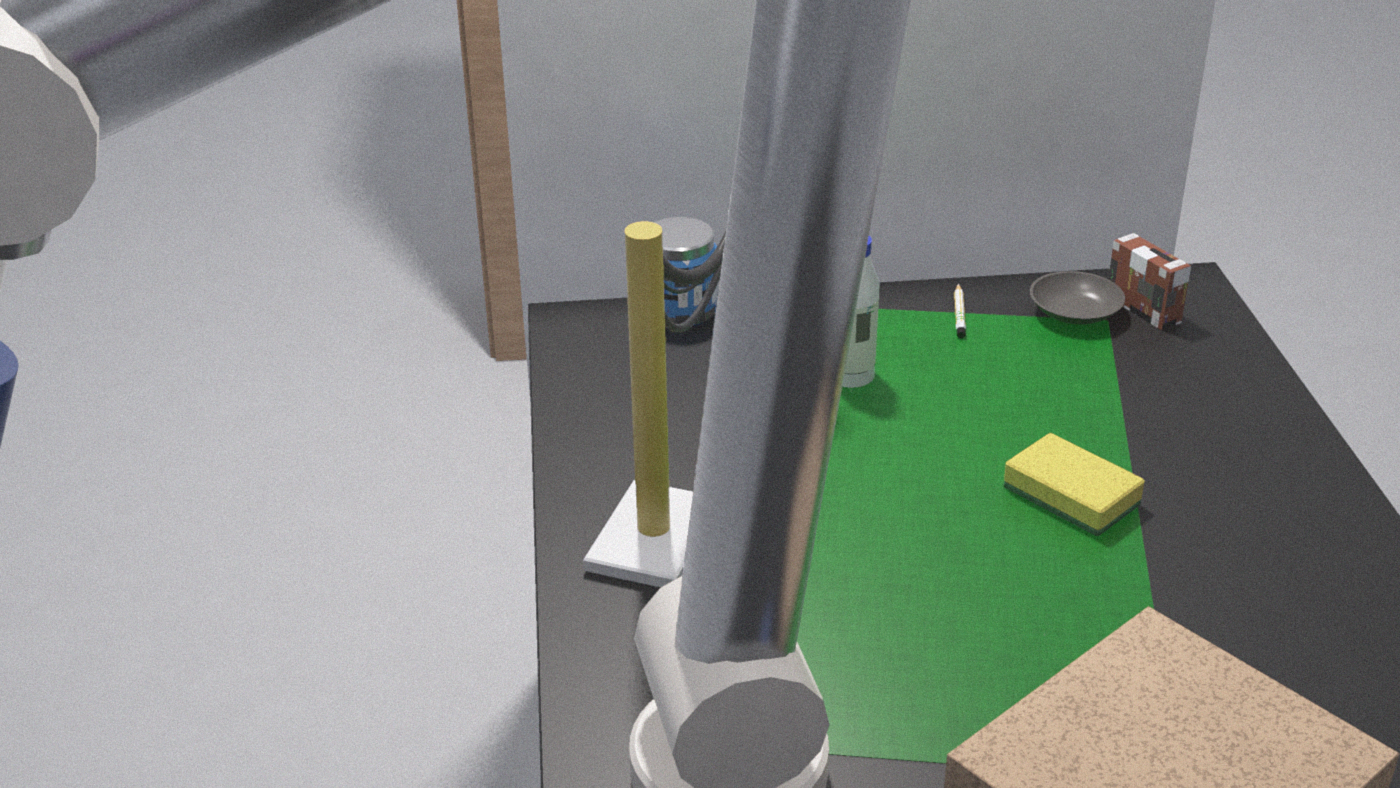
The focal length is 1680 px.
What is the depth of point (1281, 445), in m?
1.552
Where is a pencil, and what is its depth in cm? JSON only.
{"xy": [960, 313], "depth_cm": 173.7}
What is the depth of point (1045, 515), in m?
1.467
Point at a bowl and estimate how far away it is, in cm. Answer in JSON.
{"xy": [1077, 297], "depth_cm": 177.0}
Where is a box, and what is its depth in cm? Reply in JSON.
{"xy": [1150, 280], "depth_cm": 171.3}
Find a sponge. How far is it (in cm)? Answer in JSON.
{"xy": [1074, 484], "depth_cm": 145.8}
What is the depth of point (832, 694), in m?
1.286
